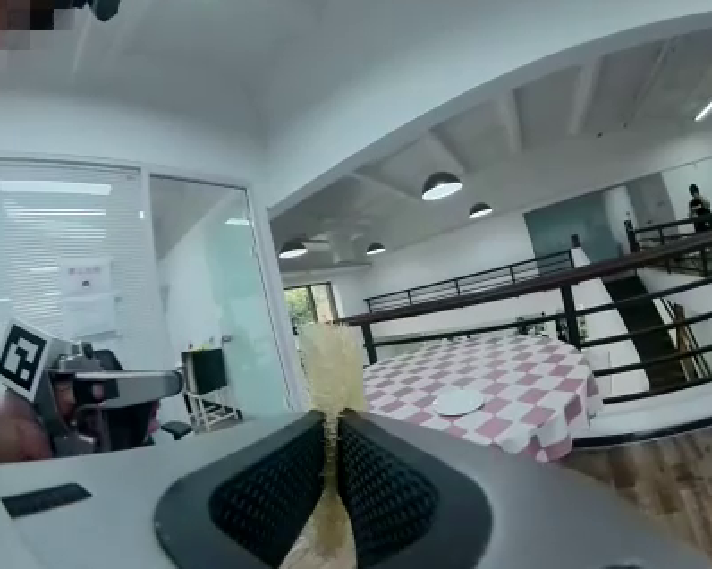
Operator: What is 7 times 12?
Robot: Seven times twelve is 84.
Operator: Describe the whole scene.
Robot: A gripper holds a pale, bristly object up in front of a bright indoor space with white walls. Behind it is a round table with a pink and white checkered cloth, next to dark railings and a staircase. On the left are a glass door, blinds and another handheld device with a black and white marker.
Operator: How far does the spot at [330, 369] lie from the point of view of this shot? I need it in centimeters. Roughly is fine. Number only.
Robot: 11
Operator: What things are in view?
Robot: There is a round table with a checkered cloth, a white plate, dark railings, hanging lamps, a glass door, window blinds, a staircase, and a gripper holding a pale yellow bristly object.
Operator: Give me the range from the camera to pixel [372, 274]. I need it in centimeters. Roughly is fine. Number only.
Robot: 698
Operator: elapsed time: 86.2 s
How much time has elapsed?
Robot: 86.2 s
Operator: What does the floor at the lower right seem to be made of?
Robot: It seems to be made of wood planks.
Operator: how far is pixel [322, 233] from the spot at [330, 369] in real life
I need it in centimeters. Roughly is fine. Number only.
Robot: 536
